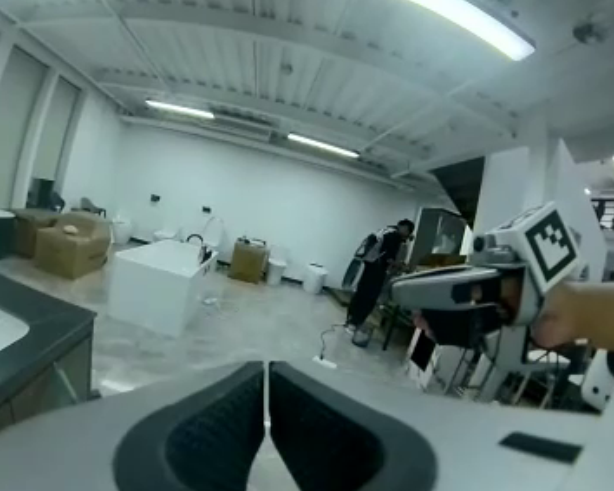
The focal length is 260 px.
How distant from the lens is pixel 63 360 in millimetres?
516

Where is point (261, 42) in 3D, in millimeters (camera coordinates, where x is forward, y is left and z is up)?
(2196, 403, 2065)

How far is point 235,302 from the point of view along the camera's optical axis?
3.33 meters

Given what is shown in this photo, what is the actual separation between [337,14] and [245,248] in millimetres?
3750

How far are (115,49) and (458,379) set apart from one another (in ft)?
18.36

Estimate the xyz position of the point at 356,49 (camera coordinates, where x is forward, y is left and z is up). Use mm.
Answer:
(1994, -494, 1727)

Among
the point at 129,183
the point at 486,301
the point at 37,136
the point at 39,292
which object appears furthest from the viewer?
the point at 129,183

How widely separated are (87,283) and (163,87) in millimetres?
3006

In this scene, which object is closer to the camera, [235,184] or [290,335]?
[290,335]

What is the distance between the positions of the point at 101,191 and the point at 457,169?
6.45m

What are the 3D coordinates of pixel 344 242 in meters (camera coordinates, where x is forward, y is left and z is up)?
(5.479, -0.780, 0.069)

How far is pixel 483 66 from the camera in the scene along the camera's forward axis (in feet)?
6.12

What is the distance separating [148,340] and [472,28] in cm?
314.4

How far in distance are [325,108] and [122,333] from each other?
370.2 cm

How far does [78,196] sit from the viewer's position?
3.51 metres

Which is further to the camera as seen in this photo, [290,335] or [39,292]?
[290,335]

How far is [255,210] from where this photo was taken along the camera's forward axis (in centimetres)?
508.3

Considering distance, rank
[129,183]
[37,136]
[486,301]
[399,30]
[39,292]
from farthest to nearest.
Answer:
[129,183] > [37,136] > [399,30] > [39,292] > [486,301]

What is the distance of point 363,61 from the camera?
201.8 centimetres

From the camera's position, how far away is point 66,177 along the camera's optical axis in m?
3.08

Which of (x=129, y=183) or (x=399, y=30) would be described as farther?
(x=129, y=183)

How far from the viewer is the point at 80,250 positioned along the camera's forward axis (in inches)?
88.74

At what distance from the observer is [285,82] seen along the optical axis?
2.96m
